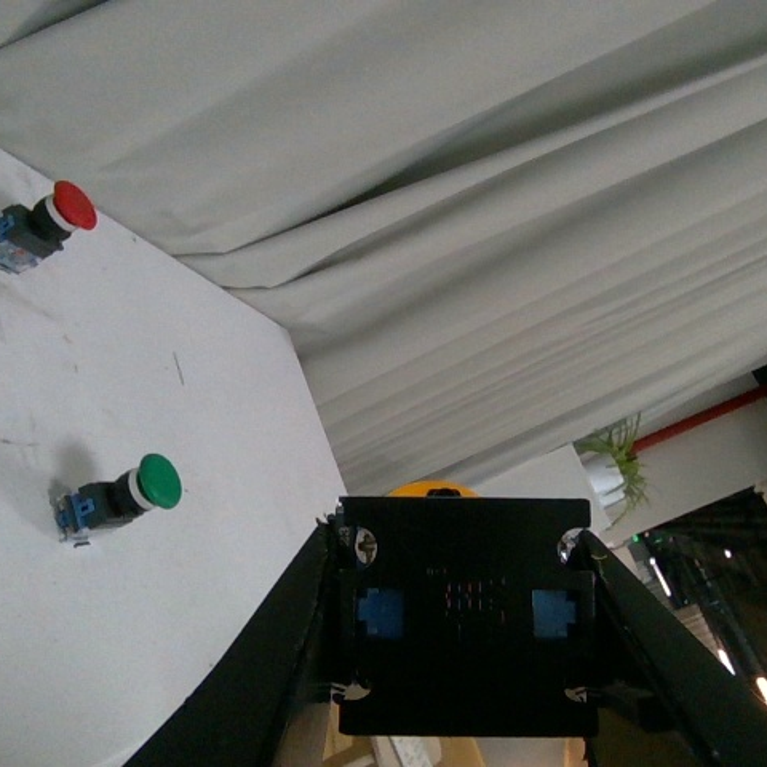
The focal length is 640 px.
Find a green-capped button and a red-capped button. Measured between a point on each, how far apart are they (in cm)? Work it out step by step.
Green-capped button: pixel (158, 480), depth ≈ 40.7 cm
Red-capped button: pixel (74, 203), depth ≈ 45.1 cm
Gap in the image plane ≈ 20.6 cm
Depth gap = 45.1 − 40.7 = 4.4 cm
Straight-line distance = √(gap in the image plane² + depth gap²) = √(20.6² + 4.4²) = 21.1 cm
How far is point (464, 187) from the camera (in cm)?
74.5
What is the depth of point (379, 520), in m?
0.09
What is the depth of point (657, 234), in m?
1.02
